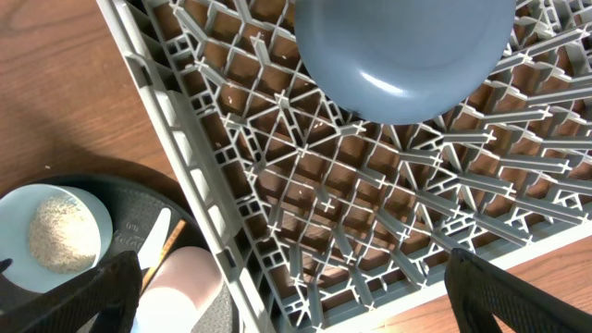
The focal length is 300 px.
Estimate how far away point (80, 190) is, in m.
0.34
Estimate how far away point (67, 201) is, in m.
0.35
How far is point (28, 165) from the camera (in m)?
0.36
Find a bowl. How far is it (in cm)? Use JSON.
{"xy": [400, 55], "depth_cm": 24.4}
